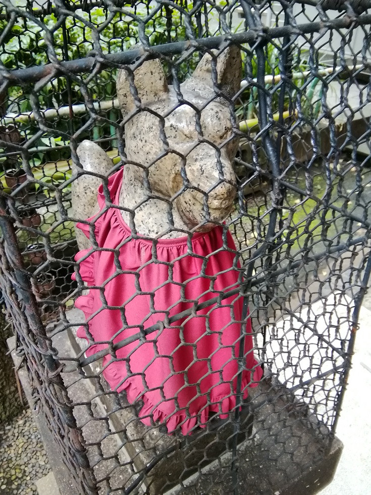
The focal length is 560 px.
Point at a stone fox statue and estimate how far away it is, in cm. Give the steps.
Position in the image: (166, 246)
Edges: (157, 61), (169, 431)
Apparent size = sqrt((169 - 157)^2 + (431 - 61)^2) = 370 px
Actual size ≈ 46.7 cm
Distance = focal length * actual size / apparent size = 560 * 46.7 / 370 = 70.7 cm
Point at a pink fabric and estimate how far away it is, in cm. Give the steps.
Position in the image: (145, 300)
Edges: (101, 187), (208, 415)
Apparent size = sqrt((208 - 101)^2 + (415 - 187)^2) = 252 px
Actual size ≈ 34.0 cm
Distance = focal length * actual size / apparent size = 560 * 34.0 / 252 = 75.6 cm
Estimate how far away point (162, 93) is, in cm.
61.4
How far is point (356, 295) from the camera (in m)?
0.76
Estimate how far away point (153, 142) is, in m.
0.61
